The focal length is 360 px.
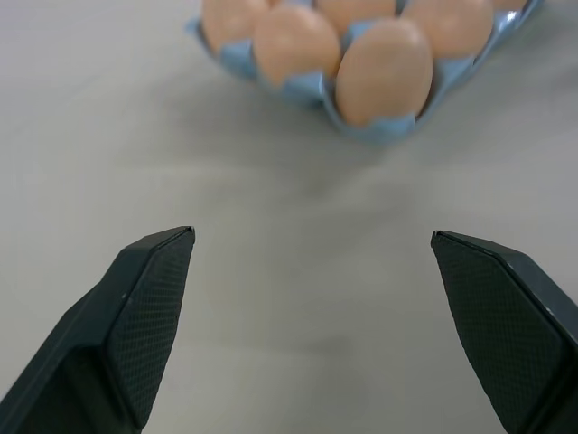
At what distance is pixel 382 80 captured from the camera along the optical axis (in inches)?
5.69

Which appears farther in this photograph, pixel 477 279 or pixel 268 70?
pixel 268 70

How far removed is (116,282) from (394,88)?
12.8 centimetres

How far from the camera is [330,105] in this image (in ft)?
0.535

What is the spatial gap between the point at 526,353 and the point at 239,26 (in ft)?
0.548

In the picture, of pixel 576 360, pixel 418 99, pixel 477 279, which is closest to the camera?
pixel 576 360

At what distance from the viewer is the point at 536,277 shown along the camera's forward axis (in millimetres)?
68

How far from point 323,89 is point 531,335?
12.5 centimetres

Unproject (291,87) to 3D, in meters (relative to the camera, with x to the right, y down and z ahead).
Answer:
(0.001, -0.059, 0.159)

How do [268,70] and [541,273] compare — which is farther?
[268,70]

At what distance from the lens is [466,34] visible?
14.9cm

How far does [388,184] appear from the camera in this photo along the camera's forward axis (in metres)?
0.159

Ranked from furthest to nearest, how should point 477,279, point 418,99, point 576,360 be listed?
1. point 418,99
2. point 477,279
3. point 576,360

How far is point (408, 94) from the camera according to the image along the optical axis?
147mm

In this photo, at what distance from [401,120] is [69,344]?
0.470 feet

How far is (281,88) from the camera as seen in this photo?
16.2 centimetres

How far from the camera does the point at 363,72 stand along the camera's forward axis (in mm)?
146

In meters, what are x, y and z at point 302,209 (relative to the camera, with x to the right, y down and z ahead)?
(0.006, -0.004, 0.156)

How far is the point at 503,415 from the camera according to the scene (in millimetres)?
69

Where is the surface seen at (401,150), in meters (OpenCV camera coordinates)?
(0.054, -0.033, 0.171)

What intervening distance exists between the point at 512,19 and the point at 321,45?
10.5 cm

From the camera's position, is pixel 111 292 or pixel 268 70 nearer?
pixel 111 292
